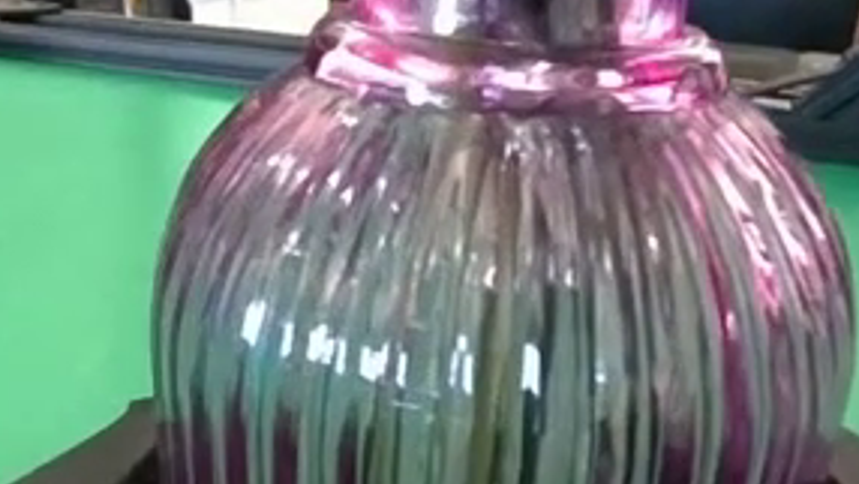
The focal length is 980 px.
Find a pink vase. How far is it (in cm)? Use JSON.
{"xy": [503, 323], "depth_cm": 7.1}
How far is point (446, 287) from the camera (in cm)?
7.2
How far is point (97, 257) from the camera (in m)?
0.309
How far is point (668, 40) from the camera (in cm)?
8.0
